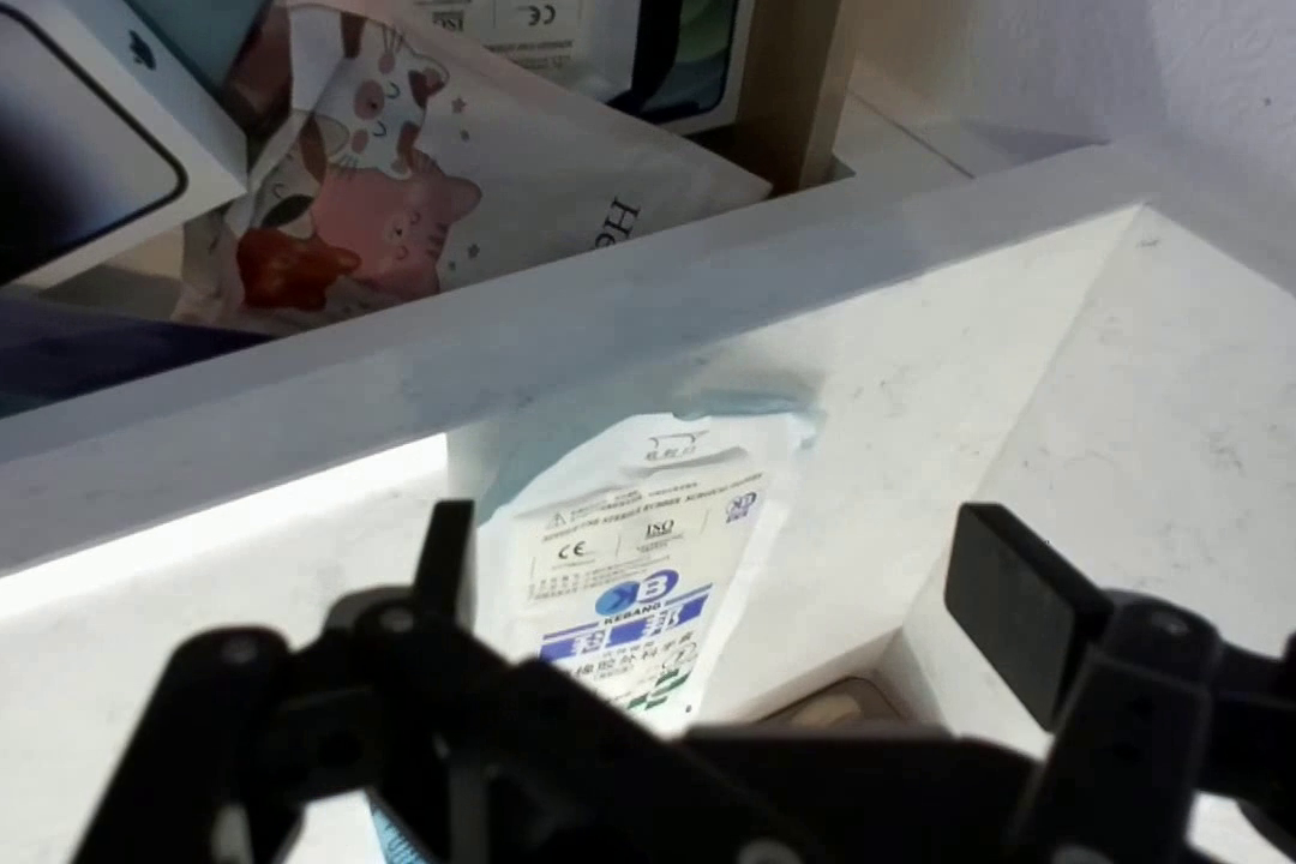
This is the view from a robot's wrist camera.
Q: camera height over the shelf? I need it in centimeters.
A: 16.4
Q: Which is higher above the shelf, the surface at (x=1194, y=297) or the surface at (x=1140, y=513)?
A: surface at (x=1140, y=513)
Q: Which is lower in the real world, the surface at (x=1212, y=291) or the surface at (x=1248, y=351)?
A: surface at (x=1212, y=291)
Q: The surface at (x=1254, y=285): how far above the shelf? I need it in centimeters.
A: 4.8
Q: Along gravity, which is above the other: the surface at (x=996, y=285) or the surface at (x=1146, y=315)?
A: surface at (x=1146, y=315)
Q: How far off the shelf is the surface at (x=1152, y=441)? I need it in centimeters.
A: 5.1
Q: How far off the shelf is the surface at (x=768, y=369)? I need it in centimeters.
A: 0.0
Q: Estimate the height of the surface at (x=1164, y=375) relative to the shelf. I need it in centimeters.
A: 4.1
